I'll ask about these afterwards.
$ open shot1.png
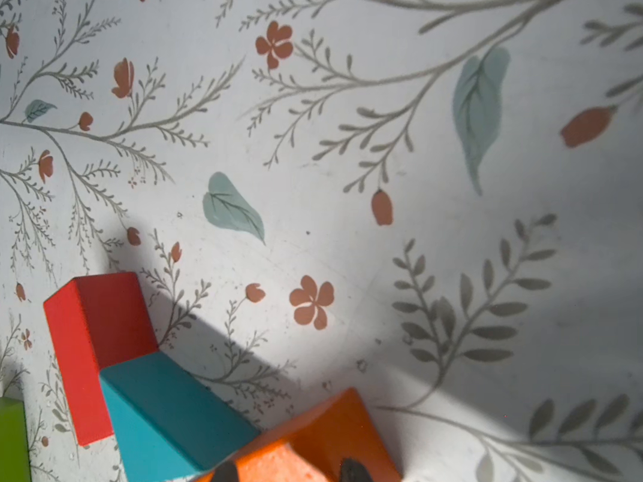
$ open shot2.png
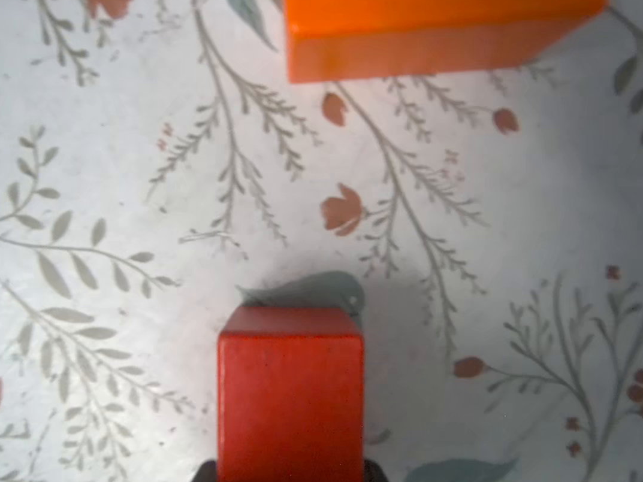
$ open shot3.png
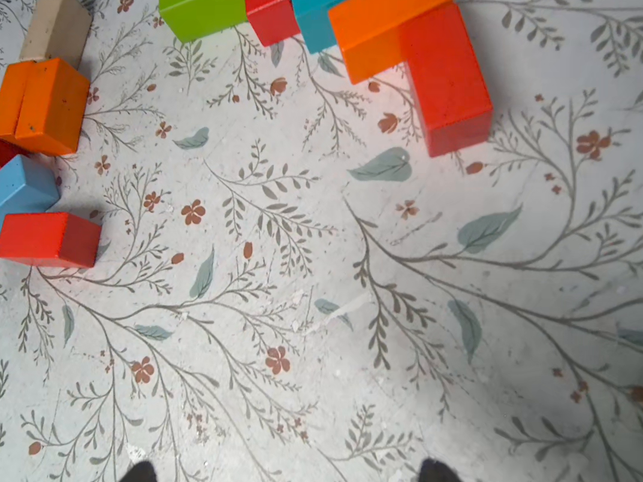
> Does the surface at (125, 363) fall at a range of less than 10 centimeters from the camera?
nope
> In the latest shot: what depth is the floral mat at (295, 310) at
Around 21.9 centimeters.
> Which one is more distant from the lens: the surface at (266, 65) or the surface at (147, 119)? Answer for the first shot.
The surface at (147, 119) is the farther one.
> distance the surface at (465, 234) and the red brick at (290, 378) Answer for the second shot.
Approximately 6.1 centimeters.
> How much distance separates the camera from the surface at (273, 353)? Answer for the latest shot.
21.6 centimeters from the camera.
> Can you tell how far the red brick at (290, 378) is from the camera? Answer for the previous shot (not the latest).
7.7 centimeters, roughly.
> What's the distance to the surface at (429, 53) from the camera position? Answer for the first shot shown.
About 11.3 centimeters from the camera.
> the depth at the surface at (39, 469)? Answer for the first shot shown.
It's about 22.1 centimeters away.
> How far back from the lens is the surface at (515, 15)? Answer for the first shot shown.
The camera is 10.3 centimeters from the surface at (515, 15).
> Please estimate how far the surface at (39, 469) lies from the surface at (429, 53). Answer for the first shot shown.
About 28.3 centimeters, straight-line.
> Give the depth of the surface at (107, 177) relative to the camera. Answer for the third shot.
It's 28.4 centimeters away.
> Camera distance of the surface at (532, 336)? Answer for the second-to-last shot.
Close to 11.3 centimeters.
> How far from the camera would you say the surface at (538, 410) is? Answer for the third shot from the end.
Looks like 10.2 centimeters.
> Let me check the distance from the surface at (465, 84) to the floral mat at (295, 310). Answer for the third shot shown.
About 13.3 centimeters.
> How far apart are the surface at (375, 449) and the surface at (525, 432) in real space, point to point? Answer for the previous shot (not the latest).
About 4.2 centimeters apart.
